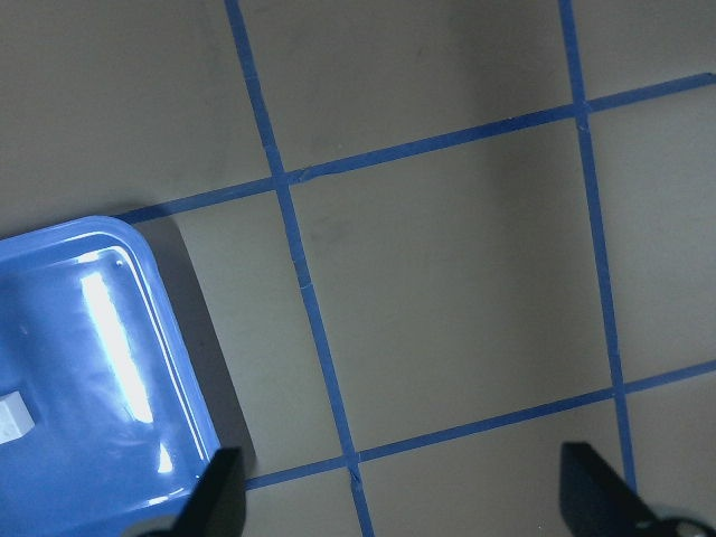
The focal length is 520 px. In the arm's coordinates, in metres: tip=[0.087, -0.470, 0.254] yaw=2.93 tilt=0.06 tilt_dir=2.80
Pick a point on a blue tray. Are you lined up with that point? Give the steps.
Blue tray: pixel (120, 444)
Going straight down, the gripper lands at: (356, 302)
Gap right in the picture ≈ -0.195 m
Gap up in the picture ≈ -0.113 m
Picture right, in the arm's axes = (cos(yaw), sin(yaw)) = (cos(2.93), sin(2.93)) = (-0.978, 0.210)
Picture up, in the arm's axes = (-sin(yaw), cos(yaw)) = (-0.210, -0.978)
Move = gap right × picture right + gap up × picture up = -0.195 × (-0.978, 0.210) + (-0.113) × (-0.210, -0.978) = (0.214, 0.070) m
New position = tip + move = (0.087, -0.470) + (0.214, 0.070) = (0.301, -0.400) m
Length of the move = √(0.214² + 0.070²) = 0.225 m
Lined up (within 0.02 m)? 0.225 ≥ 0.02, so no
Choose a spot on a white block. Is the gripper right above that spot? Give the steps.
White block: pixel (16, 420)
Going straight down, the gripper lands at: (356, 302)
Gap right in the picture ≈ -0.263 m
Gap up in the picture ≈ -0.080 m
Picture right, in the arm's axes = (cos(yaw), sin(yaw)) = (cos(2.93), sin(2.93)) = (-0.978, 0.210)
Picture up, in the arm's axes = (-sin(yaw), cos(yaw)) = (-0.210, -0.978)
Move = gap right × picture right + gap up × picture up = -0.263 × (-0.978, 0.210) + (-0.080) × (-0.210, -0.978) = (0.274, 0.023) m
New position = tip + move = (0.087, -0.470) + (0.274, 0.023) = (0.361, -0.447) m
Length of the move = √(0.274² + 0.023²) = 0.275 m
Lined up (within 0.02 m)? 0.275 ≥ 0.02, so no
